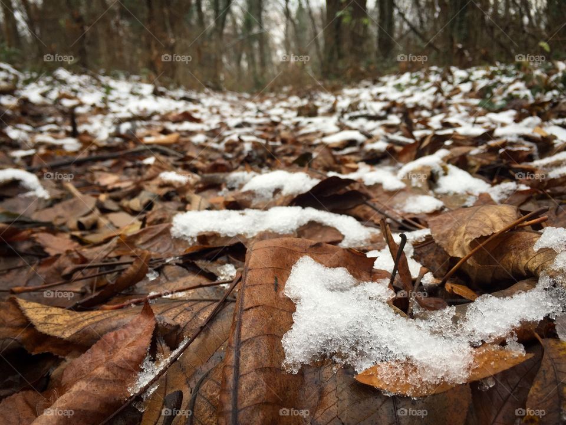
In terms of distance to the camera, which is greater: the tan leaf at (423, 388) or the surface at (11, 316)? Use a full sentence. Between the tan leaf at (423, 388) and the surface at (11, 316), the greater distance from the camera belongs to the surface at (11, 316).
i need the depth for the snow crust at (266, 222)
Use a full sentence. The camera's distance to the snow crust at (266, 222) comes out to 246 mm.
How much distance lies between the large brown leaf at (94, 323) and the snow crust at (266, 222), point to point? Use a full sentence. In the real scene, the large brown leaf at (94, 323) and the snow crust at (266, 222) are separated by 109 mm, point to point.
